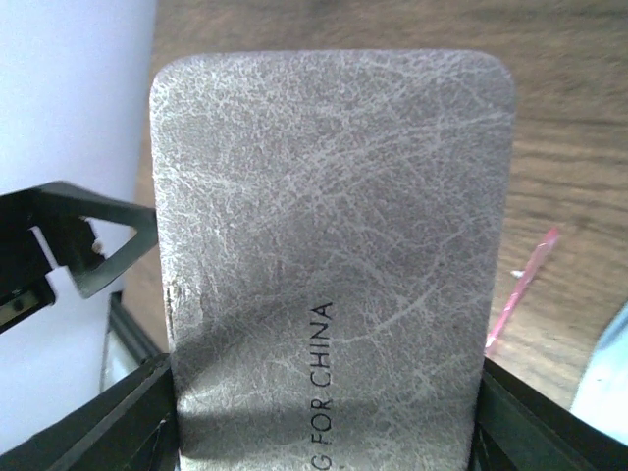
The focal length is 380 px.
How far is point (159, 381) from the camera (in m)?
0.08
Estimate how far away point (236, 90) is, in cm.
6.8
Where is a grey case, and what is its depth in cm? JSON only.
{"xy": [332, 182], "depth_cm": 6.9}
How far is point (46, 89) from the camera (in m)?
0.51
